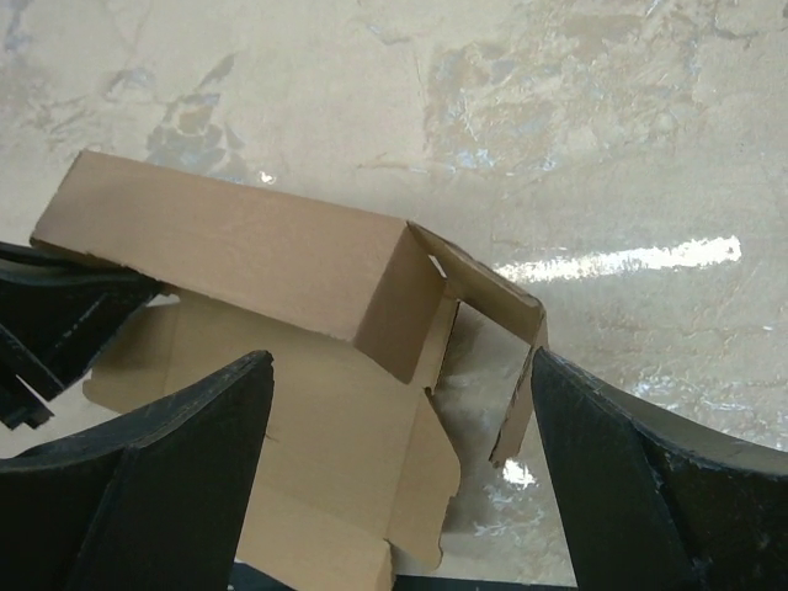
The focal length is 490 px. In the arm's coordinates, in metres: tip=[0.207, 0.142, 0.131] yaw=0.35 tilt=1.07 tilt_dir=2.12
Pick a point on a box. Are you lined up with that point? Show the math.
Box: pixel (351, 294)
Spot straight below the gripper: (479, 368)
Gap right in the image ≈ -0.021 m
Gap up in the image ≈ 0.024 m
Image right, in the arm's axes = (cos(yaw), sin(yaw)) = (cos(0.35), sin(0.35)) = (0.939, 0.343)
Image up, in the arm's axes = (-sin(yaw), cos(yaw)) = (-0.343, 0.939)
Move = gap right * image right + gap up * image up = -0.021 * (0.939, 0.343) + 0.024 * (-0.343, 0.939) = (-0.028, 0.015) m
Target = tip + move = (0.207, 0.142) + (-0.028, 0.015) = (0.179, 0.157) m
Length of the move = sqrt((-0.028)^2 + 0.015^2) = 0.032 m
Lined up (within 0.02 m)? 0.032 >= 0.02, so no
